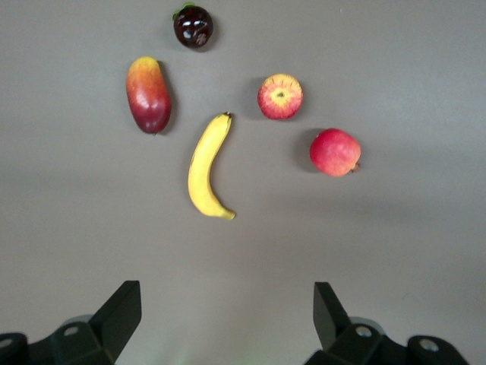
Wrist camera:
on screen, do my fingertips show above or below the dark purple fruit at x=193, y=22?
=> Below
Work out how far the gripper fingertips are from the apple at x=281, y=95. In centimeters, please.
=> 34.5 cm
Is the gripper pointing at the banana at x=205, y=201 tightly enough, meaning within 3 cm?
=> No
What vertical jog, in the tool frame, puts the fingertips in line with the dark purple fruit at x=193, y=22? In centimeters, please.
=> 28.0 cm up
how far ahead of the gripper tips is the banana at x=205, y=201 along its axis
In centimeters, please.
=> 35.6 cm
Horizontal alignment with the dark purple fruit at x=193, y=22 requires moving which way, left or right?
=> Left
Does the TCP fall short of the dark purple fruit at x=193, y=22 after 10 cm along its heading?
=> Yes
